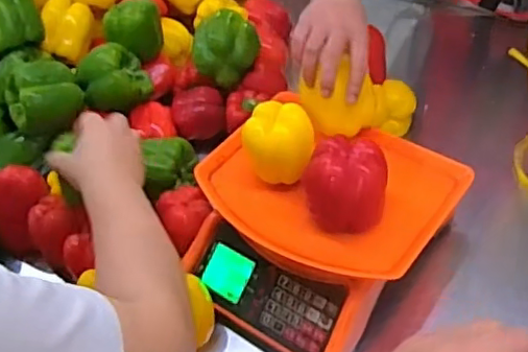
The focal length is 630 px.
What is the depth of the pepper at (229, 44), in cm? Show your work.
Edge pixels: (226, 7), (226, 91)
Real size ≈ 12.5 cm
Apparent size = 91 − 7 = 84 px
Depth = focal length × real size / apparent size = 630 × 12.5 / 84 = 93.8 cm
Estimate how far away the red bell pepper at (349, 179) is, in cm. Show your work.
Edge pixels: (344, 137), (344, 235)
Real size ≈ 10.7 cm
Apparent size = 235 − 137 = 98 px
Depth = focal length × real size / apparent size = 630 × 10.7 / 98 = 68.8 cm
